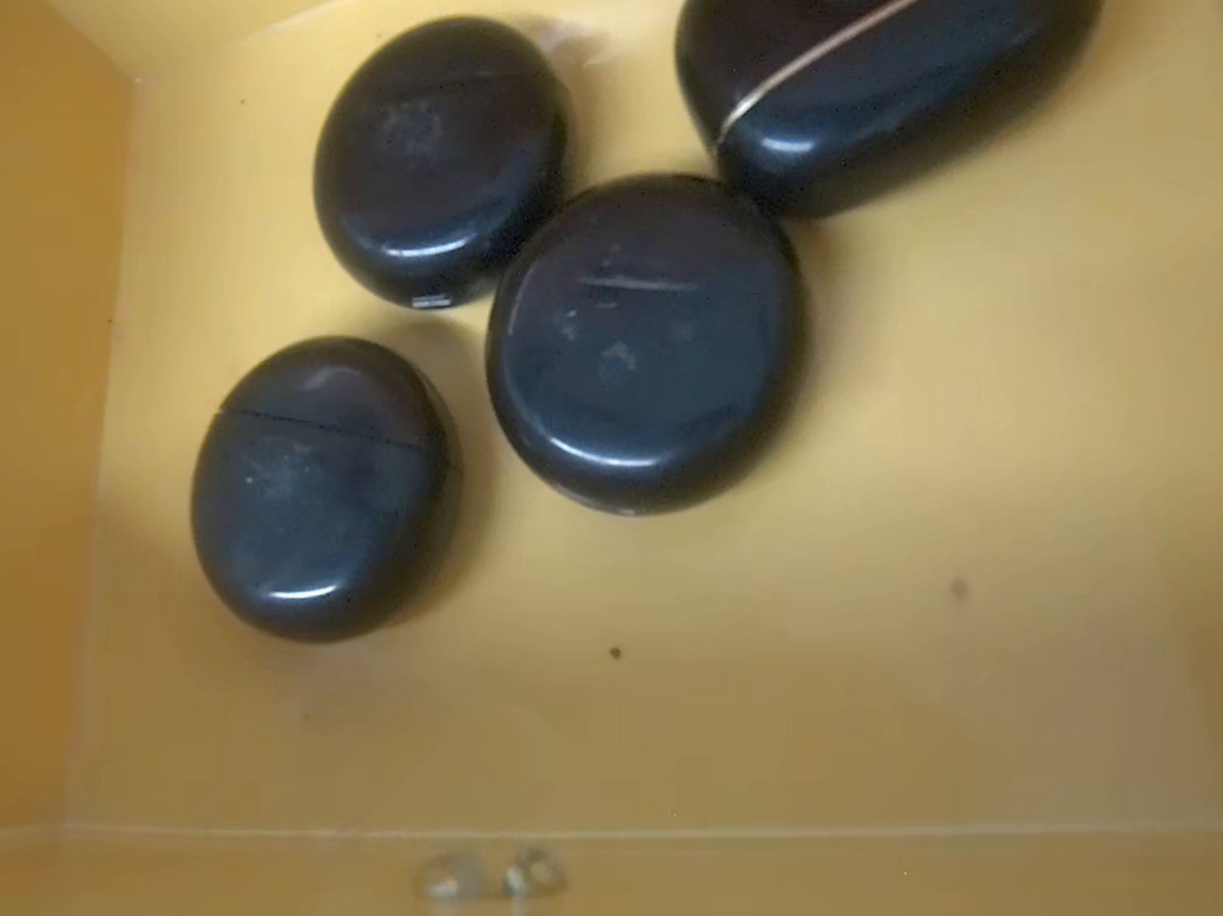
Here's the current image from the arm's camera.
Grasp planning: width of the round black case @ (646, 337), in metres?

Approximately 0.044 metres.

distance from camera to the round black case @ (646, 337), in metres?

Approximately 0.111 metres.

